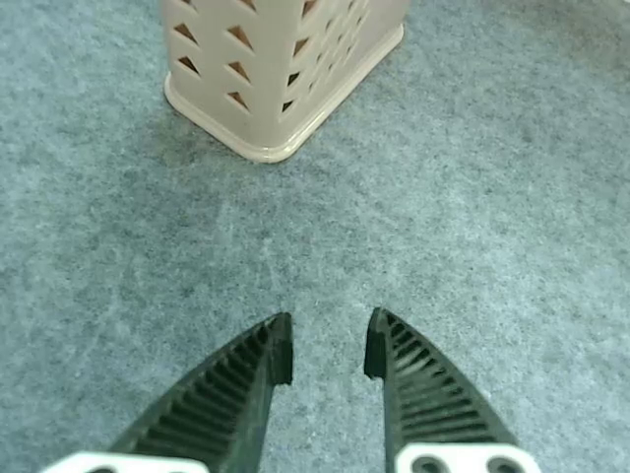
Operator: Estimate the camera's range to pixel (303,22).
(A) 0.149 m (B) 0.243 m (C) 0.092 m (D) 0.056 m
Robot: A
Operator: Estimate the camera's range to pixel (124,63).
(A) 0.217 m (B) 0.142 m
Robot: A
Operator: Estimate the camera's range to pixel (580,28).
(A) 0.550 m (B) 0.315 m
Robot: B
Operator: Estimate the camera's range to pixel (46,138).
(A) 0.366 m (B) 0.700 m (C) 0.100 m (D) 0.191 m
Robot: D
